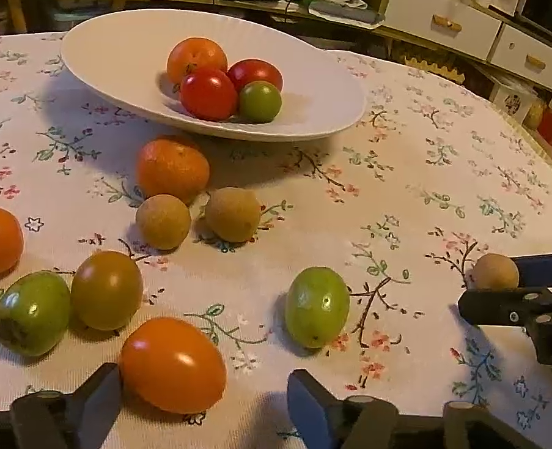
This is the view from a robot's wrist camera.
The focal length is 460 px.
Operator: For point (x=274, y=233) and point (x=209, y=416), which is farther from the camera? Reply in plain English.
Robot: Point (x=274, y=233), it's more distant.
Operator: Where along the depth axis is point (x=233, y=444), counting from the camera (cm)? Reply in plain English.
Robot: The depth is 14.8 centimetres.
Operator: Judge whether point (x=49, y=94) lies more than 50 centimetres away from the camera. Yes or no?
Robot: no
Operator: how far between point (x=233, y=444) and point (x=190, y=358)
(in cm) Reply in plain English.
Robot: About 3.6 centimetres apart.
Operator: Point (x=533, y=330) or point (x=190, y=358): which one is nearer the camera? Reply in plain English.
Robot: I'd say point (x=190, y=358).
